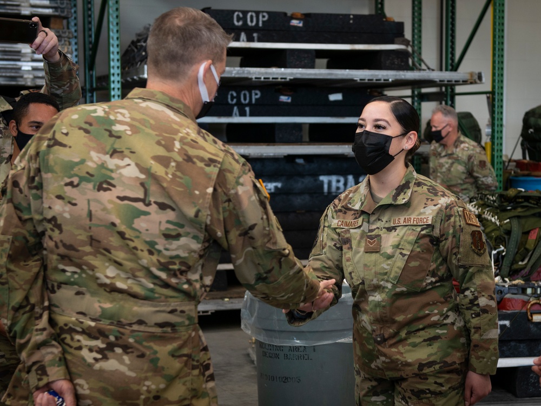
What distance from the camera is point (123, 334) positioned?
167 centimetres

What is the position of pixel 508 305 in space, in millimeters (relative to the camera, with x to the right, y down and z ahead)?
(1442, 618, 4117)

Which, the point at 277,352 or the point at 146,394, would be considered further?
the point at 277,352

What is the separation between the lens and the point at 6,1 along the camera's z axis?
5.39 metres

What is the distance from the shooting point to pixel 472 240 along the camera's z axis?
92.5 inches

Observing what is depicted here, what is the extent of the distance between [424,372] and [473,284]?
35 cm

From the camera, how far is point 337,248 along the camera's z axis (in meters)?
2.60

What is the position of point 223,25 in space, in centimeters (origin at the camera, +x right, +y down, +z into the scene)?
(-39, -146, 559)

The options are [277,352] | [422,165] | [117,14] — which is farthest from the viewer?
[422,165]

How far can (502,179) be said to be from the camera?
7141 millimetres

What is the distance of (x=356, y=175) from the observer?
245 inches

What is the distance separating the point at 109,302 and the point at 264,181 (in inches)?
169

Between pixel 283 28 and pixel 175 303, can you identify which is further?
pixel 283 28

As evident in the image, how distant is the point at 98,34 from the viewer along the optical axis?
6.30 m

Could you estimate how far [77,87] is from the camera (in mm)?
3500

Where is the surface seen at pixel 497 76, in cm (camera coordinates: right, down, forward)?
(217, -121, 649)

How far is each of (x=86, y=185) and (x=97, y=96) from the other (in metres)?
5.83

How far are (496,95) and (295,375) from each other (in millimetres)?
4276

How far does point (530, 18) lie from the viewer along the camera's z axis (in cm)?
945

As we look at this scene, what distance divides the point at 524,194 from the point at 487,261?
2.55 m

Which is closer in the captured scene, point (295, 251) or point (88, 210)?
point (88, 210)

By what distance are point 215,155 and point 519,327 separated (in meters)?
3.01

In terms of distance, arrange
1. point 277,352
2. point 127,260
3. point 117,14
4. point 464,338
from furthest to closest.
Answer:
point 117,14 → point 277,352 → point 464,338 → point 127,260
